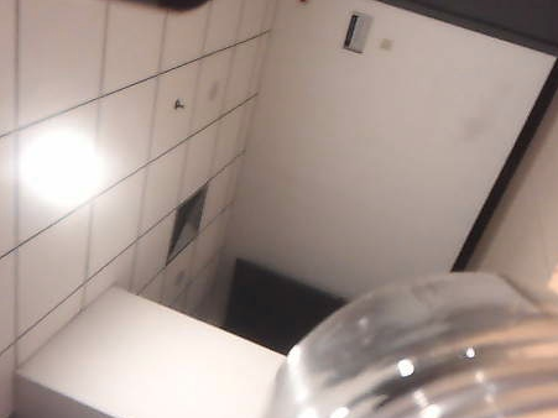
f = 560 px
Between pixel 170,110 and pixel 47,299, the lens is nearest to pixel 47,299.
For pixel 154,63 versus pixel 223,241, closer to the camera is pixel 154,63.
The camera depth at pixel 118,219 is 3.1 metres.
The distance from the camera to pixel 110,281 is 3.3 metres.
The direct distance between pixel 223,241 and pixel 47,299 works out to 2.4 metres.
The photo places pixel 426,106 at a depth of 4.4 metres.
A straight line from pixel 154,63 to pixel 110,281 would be 1.3 metres long.
